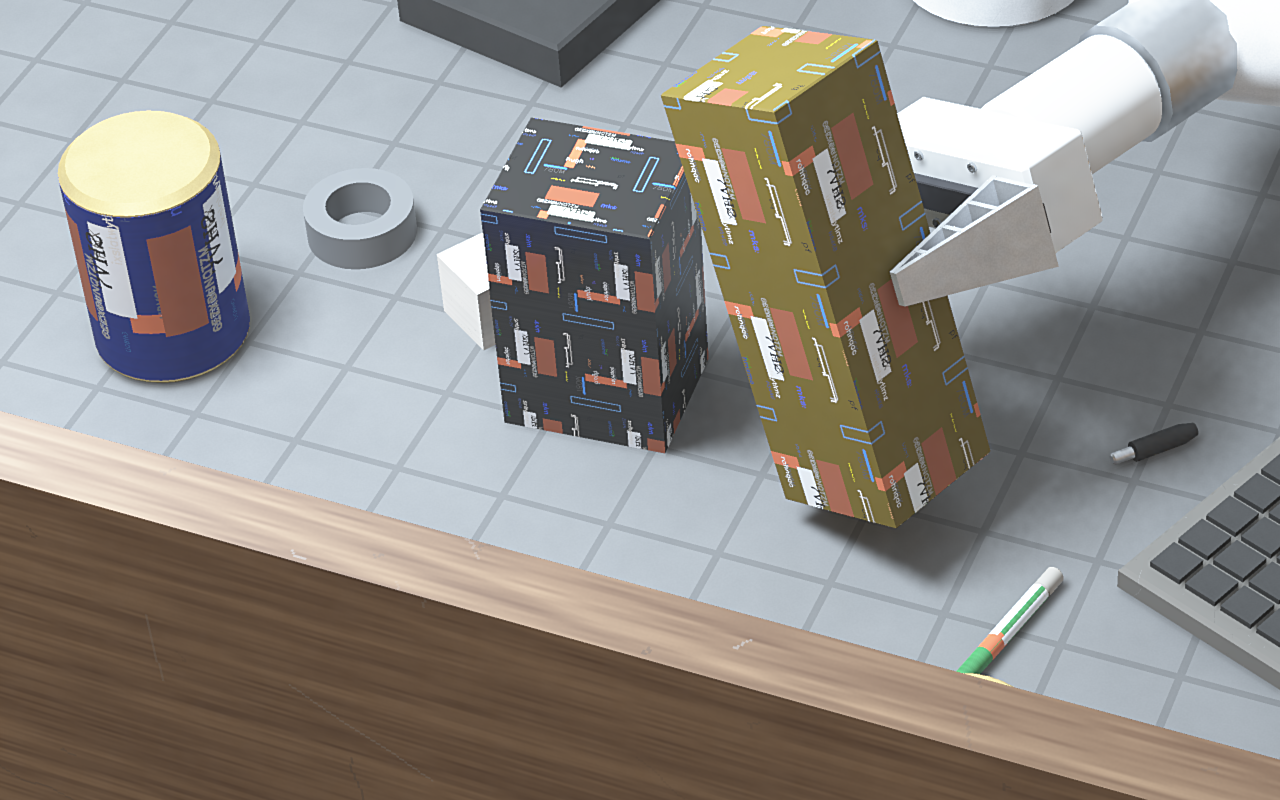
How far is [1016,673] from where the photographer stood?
1442 millimetres

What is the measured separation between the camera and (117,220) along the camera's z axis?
153.0 centimetres

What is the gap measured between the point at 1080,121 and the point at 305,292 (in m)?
0.391

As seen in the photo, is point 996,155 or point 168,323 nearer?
point 996,155

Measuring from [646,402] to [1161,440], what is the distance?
0.231 metres

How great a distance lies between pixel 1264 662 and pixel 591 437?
326 mm

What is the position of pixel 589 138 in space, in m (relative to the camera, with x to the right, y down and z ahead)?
(-0.022, -0.116, 1.511)

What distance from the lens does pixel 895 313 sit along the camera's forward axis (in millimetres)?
1434

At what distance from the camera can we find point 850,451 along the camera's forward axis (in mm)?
1452

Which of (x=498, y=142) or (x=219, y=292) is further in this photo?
(x=498, y=142)

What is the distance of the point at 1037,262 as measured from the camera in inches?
56.74

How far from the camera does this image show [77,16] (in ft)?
5.958

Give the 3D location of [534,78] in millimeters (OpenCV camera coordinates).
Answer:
(-54, -165, 1755)

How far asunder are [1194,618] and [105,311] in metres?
0.516

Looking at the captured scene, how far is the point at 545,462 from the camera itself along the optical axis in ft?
5.085

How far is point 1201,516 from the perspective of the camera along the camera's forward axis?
1483mm

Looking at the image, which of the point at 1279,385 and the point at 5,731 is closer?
the point at 5,731
